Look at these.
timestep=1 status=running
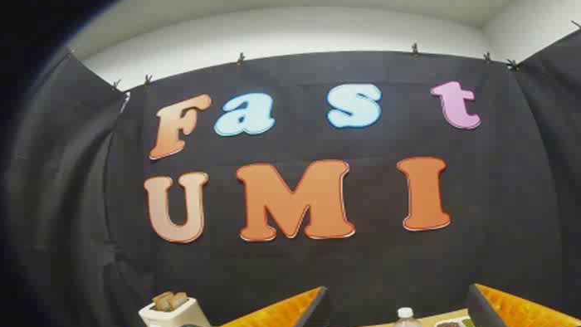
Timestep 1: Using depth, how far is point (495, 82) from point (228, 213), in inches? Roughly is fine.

~46 inches

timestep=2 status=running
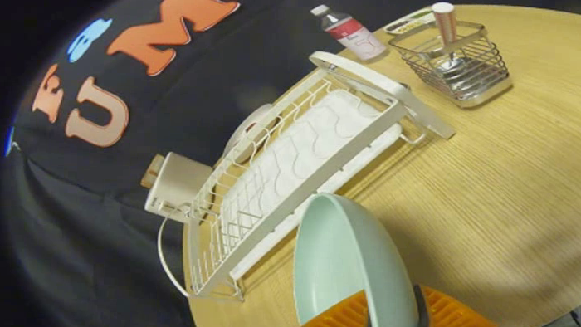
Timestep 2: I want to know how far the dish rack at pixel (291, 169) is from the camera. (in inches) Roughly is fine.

~17 inches

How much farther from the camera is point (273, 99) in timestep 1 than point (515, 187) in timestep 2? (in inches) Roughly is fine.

30 inches

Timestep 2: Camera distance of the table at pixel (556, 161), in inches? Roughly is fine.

~6 inches

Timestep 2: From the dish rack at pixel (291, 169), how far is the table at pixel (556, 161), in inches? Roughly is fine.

~14 inches

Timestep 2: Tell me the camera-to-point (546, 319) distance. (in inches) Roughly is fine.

~4 inches

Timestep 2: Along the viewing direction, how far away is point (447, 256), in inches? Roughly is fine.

~7 inches

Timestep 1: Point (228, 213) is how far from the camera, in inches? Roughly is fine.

~33 inches

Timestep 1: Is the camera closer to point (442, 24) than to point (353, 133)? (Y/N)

N

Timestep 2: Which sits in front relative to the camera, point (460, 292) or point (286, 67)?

point (460, 292)

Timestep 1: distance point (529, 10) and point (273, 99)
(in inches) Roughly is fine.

~60 inches

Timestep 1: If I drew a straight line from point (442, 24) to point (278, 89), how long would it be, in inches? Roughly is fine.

~47 inches

